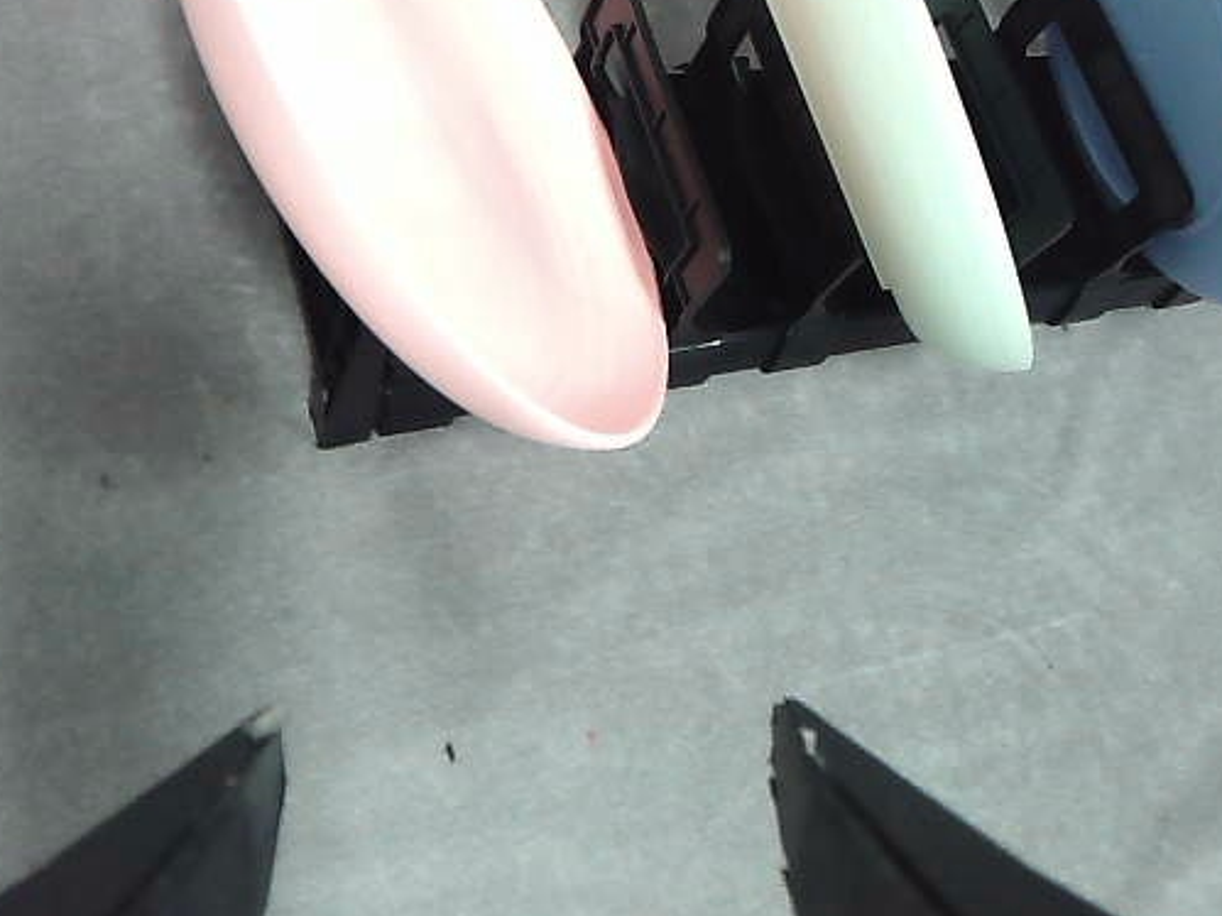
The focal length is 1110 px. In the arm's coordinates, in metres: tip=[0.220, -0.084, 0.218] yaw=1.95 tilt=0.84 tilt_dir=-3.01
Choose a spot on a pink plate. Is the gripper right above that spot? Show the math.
Pink plate: pixel (400, 91)
Where the gripper would land: (338, 901)
Error right in the image ≈ -0.010 m, after correcting for the viewing angle (in raw pixels, the point is right of the landing spot)
Error up in the image ≈ 0.177 m
Image right, in the arm's axes = (cos(yaw), sin(yaw)) = (cos(1.95), sin(1.95)) = (-0.370, 0.929)
Image up, in the arm's axes = (-sin(yaw), cos(yaw)) = (-0.929, -0.370)
Move = error right × image right + error up × image up = -0.010 × (-0.370, 0.929) + 0.177 × (-0.929, -0.370) = (-0.161, -0.075) m
Target = tip + move = (0.220, -0.084) + (-0.161, -0.075) = (0.059, -0.159) m
Length of the move = √((-0.161)² + (-0.075)²) = 0.178 m
Lined up (within 0.02 m)? 0.178 ≥ 0.02, so no
